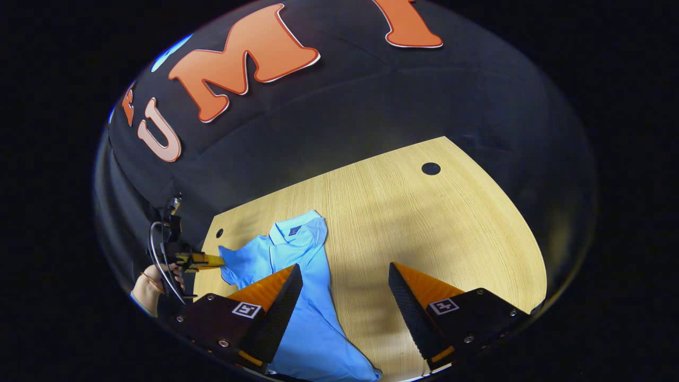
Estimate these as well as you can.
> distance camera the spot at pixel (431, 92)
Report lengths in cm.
That's 33.0 centimetres.
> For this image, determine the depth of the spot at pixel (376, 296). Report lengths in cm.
About 24.9 centimetres from the camera.
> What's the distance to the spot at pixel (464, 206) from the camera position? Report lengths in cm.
Maybe 30.2 centimetres.
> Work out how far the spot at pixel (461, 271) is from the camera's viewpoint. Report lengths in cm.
Depth: 21.3 centimetres.
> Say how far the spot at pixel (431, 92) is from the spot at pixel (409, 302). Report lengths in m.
About 0.507 metres, straight-line.
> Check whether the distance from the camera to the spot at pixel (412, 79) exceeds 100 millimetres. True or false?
true
